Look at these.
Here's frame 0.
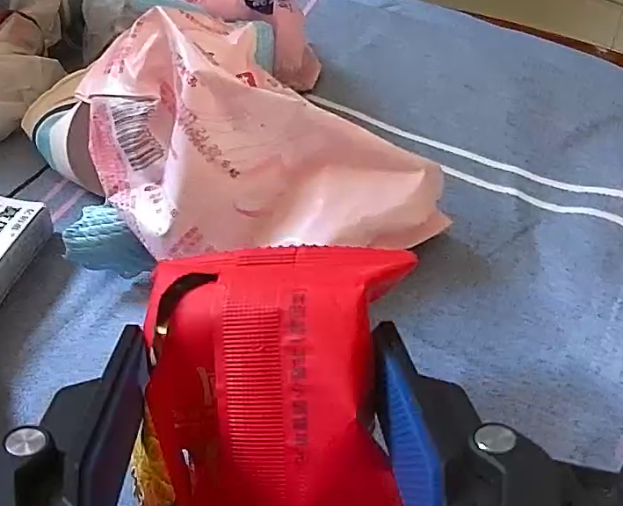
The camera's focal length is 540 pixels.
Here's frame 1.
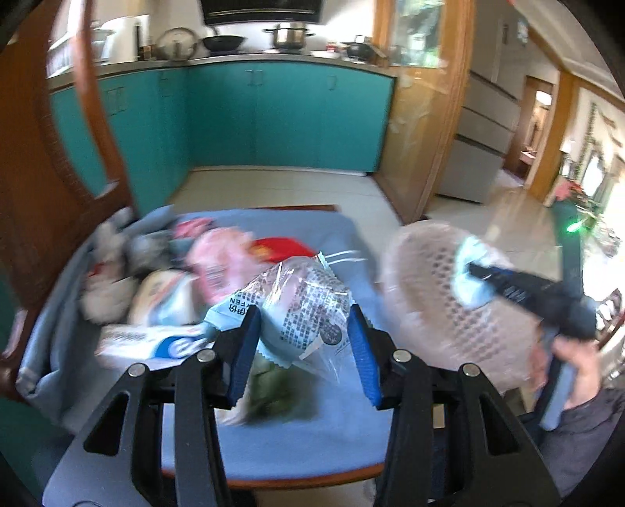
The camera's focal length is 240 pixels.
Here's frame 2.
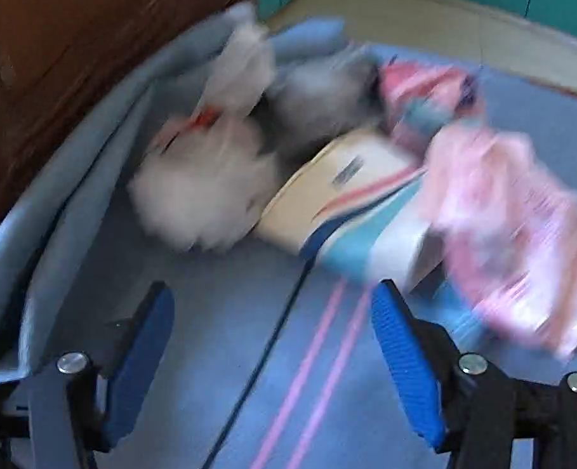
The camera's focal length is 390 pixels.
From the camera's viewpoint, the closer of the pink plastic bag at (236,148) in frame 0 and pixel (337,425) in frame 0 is pixel (337,425) in frame 0.
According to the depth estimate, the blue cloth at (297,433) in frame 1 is 7 inches from the camera.
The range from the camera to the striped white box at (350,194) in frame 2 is 7 inches.
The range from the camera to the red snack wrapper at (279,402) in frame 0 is 4 inches.
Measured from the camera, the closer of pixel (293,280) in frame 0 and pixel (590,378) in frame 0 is pixel (293,280) in frame 0.
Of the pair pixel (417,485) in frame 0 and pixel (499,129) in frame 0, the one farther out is pixel (499,129) in frame 0.
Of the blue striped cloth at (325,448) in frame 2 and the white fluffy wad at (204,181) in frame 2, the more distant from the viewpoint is the white fluffy wad.
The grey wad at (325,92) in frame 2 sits 9 inches from the camera.
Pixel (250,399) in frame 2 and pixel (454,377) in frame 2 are 5 inches apart.
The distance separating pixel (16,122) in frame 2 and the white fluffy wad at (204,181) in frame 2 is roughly 4 inches.
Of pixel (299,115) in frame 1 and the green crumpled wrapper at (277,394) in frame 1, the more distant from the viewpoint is pixel (299,115) in frame 1.
